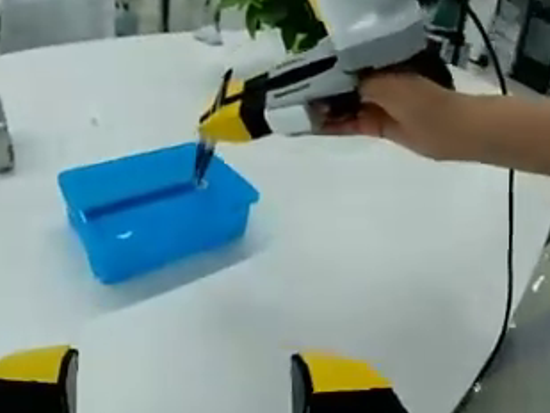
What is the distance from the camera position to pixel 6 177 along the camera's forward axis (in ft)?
1.262

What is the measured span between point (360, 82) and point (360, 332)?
212 millimetres

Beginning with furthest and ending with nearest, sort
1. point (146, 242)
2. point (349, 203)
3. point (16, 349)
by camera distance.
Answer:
1. point (349, 203)
2. point (146, 242)
3. point (16, 349)

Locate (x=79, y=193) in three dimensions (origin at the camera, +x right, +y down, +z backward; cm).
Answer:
(-20.0, -1.1, -34.9)

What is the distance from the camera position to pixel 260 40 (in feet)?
3.905

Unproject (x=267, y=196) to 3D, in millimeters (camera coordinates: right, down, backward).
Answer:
(-9, -12, -461)

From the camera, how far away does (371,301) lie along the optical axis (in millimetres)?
353

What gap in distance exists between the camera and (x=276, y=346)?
296 mm

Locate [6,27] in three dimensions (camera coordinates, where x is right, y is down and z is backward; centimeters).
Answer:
(-104.4, -71.5, -108.5)

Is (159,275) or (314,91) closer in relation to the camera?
(314,91)

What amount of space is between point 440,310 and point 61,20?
1638mm

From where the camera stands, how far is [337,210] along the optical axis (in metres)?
0.464

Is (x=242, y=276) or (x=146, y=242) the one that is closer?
(x=146, y=242)

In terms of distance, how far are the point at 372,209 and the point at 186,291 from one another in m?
0.269

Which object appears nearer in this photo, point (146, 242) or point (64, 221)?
point (146, 242)

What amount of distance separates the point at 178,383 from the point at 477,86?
149.1 cm

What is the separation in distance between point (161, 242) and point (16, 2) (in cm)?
147.1

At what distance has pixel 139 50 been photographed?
2.981ft

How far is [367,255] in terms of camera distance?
1.338 feet

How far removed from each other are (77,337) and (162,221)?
0.527 feet

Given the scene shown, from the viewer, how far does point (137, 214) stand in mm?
384

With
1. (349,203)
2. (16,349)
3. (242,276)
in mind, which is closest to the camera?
(16,349)

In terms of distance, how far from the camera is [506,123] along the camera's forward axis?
0.702 ft
